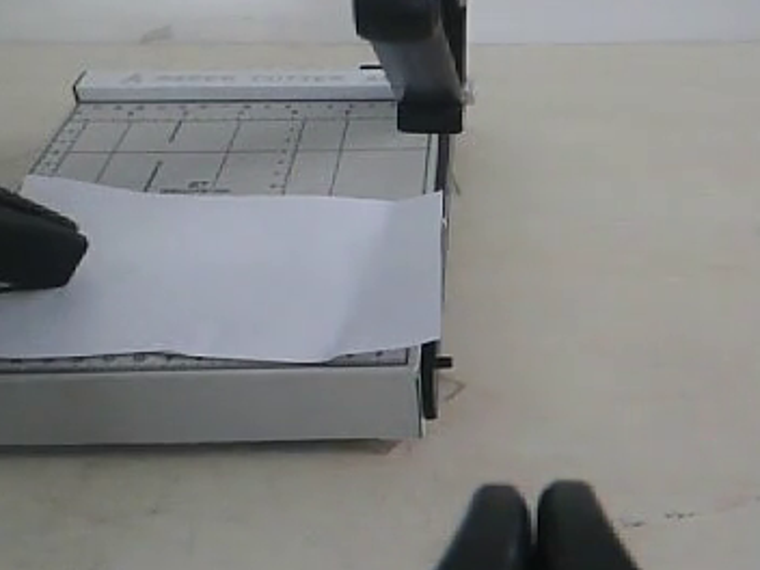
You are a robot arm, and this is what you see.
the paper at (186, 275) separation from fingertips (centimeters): 31.2
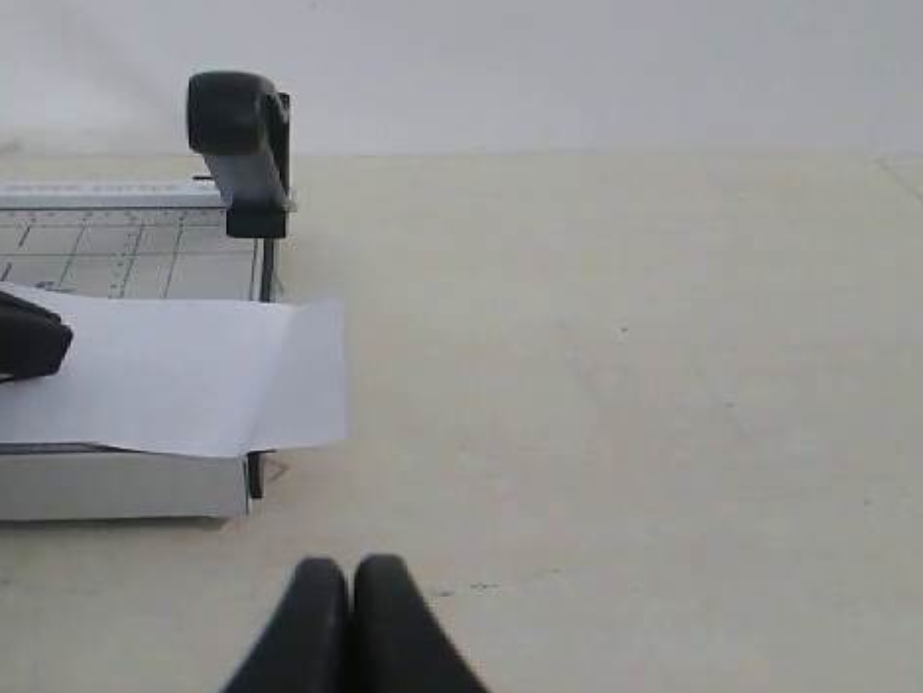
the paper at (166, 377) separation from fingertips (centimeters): 28.8
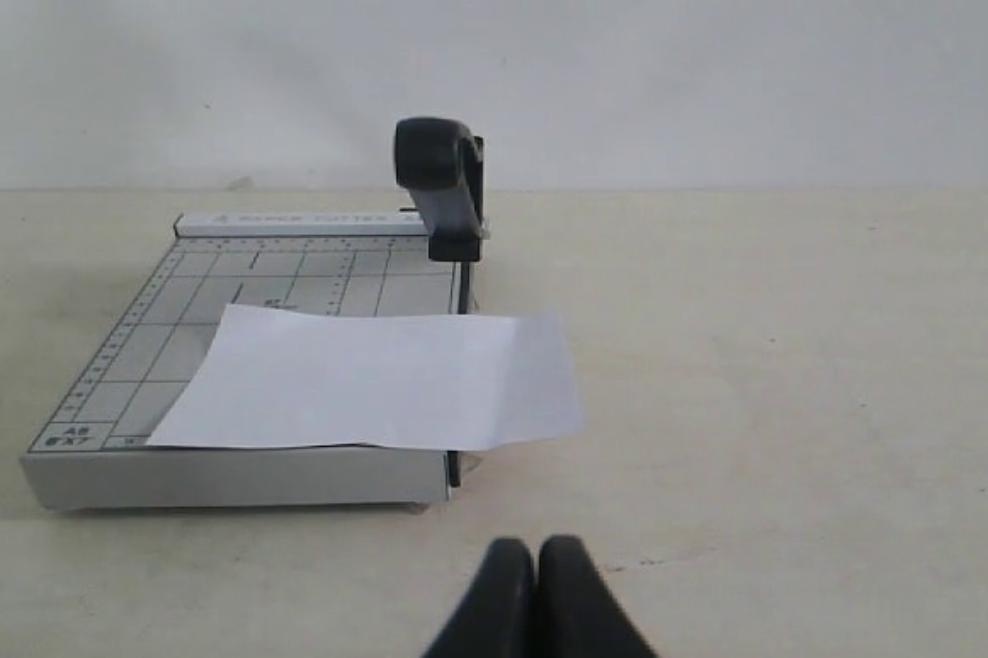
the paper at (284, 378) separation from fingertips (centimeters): 30.5
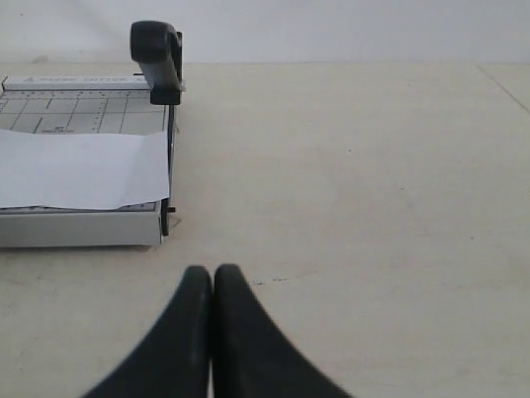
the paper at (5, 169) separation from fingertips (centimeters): 33.1
